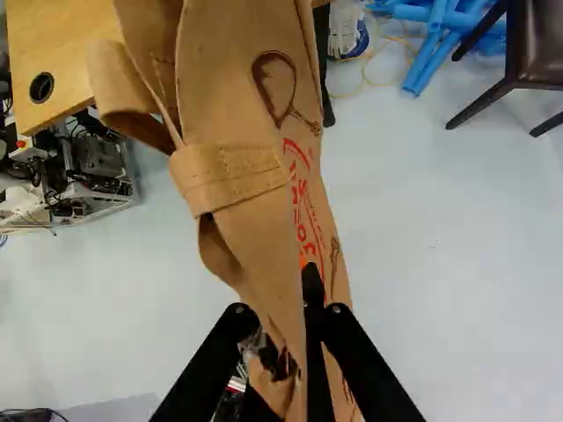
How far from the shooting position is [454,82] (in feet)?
3.536

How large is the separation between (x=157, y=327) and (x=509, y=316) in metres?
1.890

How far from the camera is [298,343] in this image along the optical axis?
10.1 cm

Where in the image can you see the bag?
(250, 88)

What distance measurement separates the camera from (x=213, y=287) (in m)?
1.202

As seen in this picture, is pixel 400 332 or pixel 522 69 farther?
pixel 400 332

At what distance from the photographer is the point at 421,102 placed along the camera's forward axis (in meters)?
1.096

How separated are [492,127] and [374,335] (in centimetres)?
123.0

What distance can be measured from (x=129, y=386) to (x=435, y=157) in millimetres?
2170

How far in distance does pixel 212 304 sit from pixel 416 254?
1141mm

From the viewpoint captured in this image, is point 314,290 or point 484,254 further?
point 484,254

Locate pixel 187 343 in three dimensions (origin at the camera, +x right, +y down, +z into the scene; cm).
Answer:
(-58.4, 71.3, 120.6)

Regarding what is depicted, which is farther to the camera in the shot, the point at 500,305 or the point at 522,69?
the point at 500,305

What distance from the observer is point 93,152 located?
40.47 inches

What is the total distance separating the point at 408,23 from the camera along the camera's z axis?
111.2cm

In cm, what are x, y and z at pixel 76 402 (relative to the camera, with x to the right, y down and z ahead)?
(-135.7, 116.5, 126.0)

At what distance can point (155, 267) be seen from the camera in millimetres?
1248

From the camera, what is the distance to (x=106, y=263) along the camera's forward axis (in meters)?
1.286
